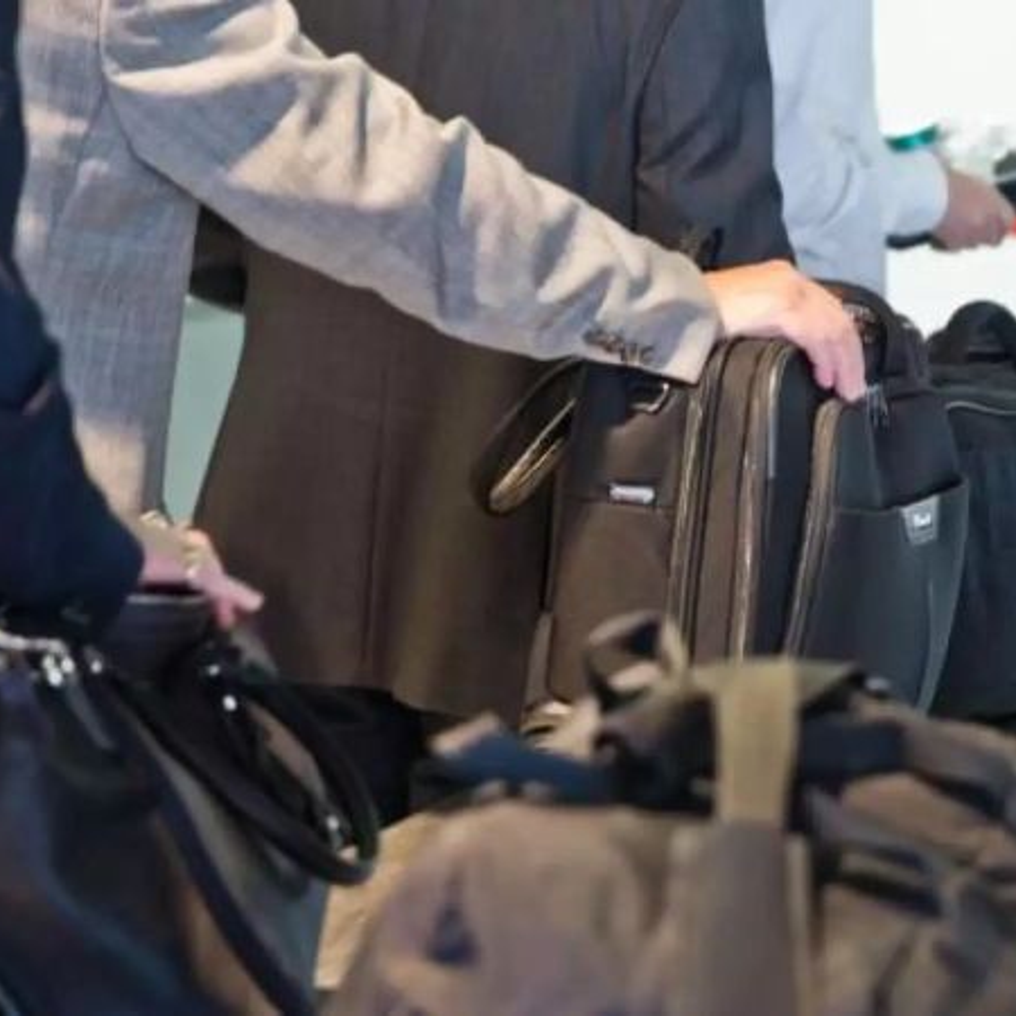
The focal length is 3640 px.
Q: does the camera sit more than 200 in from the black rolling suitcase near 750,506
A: no
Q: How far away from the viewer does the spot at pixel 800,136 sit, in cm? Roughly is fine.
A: Close to 344 cm.
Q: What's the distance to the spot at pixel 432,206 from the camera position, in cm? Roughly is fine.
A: The camera is 290 cm from the spot at pixel 432,206.
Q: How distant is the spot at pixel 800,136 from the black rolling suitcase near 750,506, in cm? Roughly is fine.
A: I'd say 55 cm.
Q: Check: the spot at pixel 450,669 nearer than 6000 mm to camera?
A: yes
